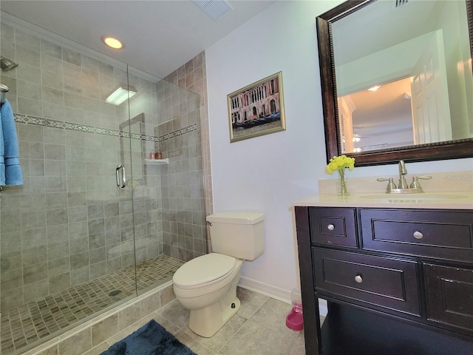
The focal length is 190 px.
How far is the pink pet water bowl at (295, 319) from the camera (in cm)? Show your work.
Edge pixels: (294, 308), (294, 331)
Physical span ≈ 15.2 cm
Apparent span = 331 - 308 = 23 px
Depth = focal length * physical span / apparent span = 190 * 15.2 / 23 = 125.6 cm
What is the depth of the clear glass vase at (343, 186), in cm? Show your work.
Edge pixels: (342, 178), (342, 195)
Physical span ≈ 11.1 cm
Apparent span = 195 - 178 = 17 px
Depth = focal length * physical span / apparent span = 190 * 11.1 / 17 = 124.1 cm
